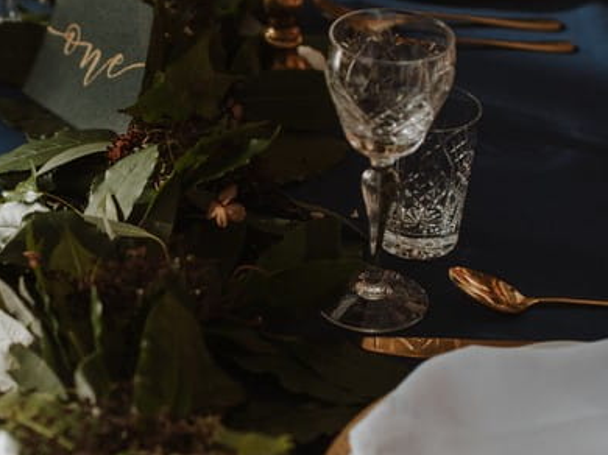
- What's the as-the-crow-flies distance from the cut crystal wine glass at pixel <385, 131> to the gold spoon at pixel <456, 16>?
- The cut crystal wine glass at pixel <385, 131> and the gold spoon at pixel <456, 16> are 1.4 ft apart.
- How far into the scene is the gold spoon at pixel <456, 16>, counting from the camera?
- The gold spoon at pixel <456, 16> appears at a camera distance of 5.8 ft.
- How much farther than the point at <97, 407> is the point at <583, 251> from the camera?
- From the viewpoint, the point at <583, 251> is farther than the point at <97, 407> by approximately 0.9 ft.
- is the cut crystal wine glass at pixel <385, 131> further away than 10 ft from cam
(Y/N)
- N.
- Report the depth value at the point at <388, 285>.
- The point at <388, 285> lies at roughly 4.6 ft from the camera.
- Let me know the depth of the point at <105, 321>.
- Looking through the camera, the point at <105, 321> is about 4.1 ft away.
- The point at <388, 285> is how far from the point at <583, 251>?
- From the point at <583, 251> to the point at <388, 285> it is 0.5 ft.
